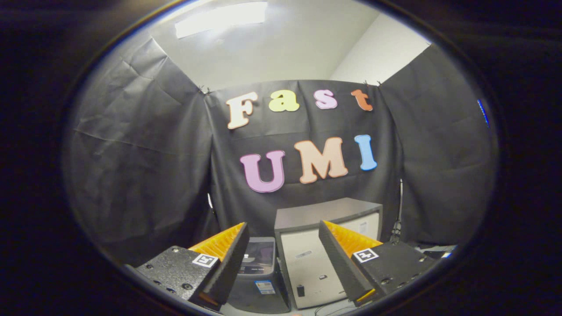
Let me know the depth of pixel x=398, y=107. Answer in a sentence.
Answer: From where the picture was taken, pixel x=398, y=107 is about 85.9 centimetres away.
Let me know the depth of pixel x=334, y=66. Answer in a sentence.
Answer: From where the picture was taken, pixel x=334, y=66 is about 174.4 centimetres away.
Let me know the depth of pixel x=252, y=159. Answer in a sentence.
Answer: From where the picture was taken, pixel x=252, y=159 is about 77.1 centimetres away.
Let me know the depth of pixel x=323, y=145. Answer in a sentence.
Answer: From where the picture was taken, pixel x=323, y=145 is about 80.1 centimetres away.
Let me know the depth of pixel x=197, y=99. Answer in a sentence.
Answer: From where the picture was taken, pixel x=197, y=99 is about 82.5 centimetres away.
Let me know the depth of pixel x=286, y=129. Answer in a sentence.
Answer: From where the picture was taken, pixel x=286, y=129 is about 81.3 centimetres away.
